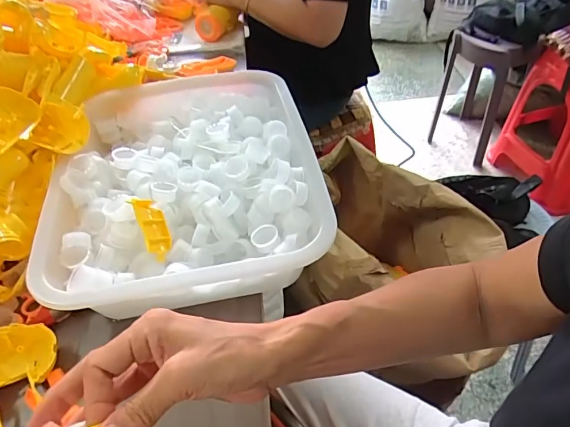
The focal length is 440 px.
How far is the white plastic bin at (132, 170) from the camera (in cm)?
54.9
